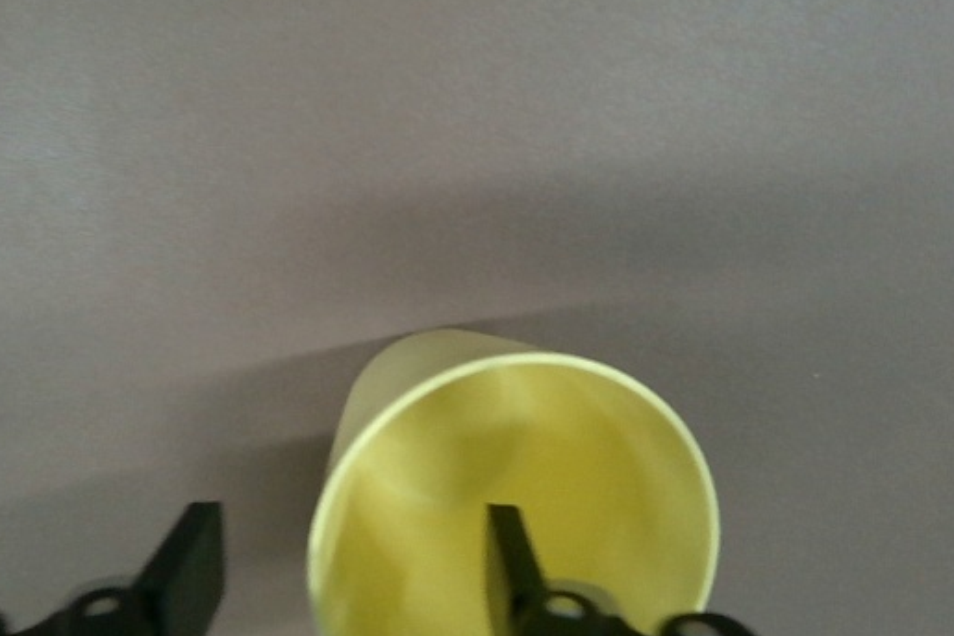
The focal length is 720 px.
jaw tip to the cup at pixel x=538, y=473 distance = 0.062 m
